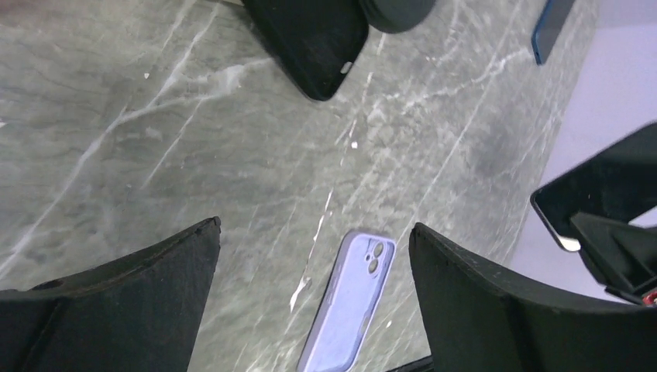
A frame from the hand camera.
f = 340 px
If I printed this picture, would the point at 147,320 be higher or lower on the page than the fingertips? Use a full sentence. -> In the picture, the point at 147,320 appears lower than the fingertips.
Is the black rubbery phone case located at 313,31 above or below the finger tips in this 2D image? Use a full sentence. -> In the 2D image, the black rubbery phone case located at 313,31 is above the finger tips.
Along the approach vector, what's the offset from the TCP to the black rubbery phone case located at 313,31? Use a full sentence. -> Counting only the direction the gripper points, the black rubbery phone case located at 313,31 is ahead of the jaw tips by 5.3 inches.
